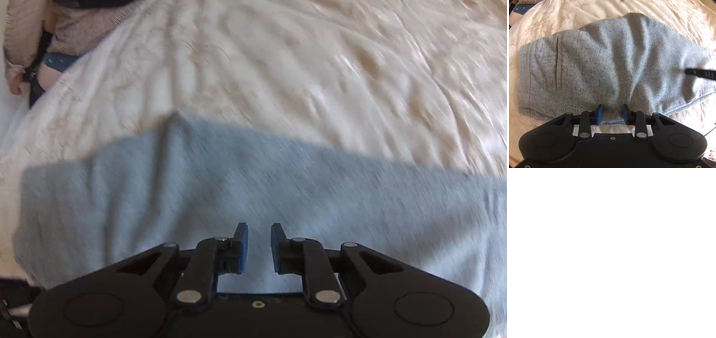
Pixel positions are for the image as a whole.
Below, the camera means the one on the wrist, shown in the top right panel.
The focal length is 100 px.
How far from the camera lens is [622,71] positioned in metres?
0.151

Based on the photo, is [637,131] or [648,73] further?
[648,73]

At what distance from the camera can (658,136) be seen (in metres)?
0.055

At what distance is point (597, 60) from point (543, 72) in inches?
4.23

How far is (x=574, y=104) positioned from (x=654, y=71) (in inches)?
5.75

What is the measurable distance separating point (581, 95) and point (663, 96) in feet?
0.472

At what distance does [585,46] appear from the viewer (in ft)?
0.474

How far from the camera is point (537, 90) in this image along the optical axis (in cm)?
13.8

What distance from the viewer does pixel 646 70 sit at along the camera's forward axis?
15.9 centimetres

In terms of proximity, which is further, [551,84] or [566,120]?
[551,84]

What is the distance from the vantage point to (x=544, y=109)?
13.5 centimetres

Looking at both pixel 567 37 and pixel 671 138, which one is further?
pixel 567 37

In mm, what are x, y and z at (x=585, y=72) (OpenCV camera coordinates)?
(-45, -20, 146)

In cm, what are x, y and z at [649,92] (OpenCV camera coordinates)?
(5.9, 1.3, 15.3)

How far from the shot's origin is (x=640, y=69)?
0.155 meters

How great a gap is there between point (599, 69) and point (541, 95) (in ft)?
0.395

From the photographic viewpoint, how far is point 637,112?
0.329ft

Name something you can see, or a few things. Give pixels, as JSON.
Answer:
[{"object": "thin black cable", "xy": [710, 131]}, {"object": "cream bedspread", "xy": [670, 15]}]
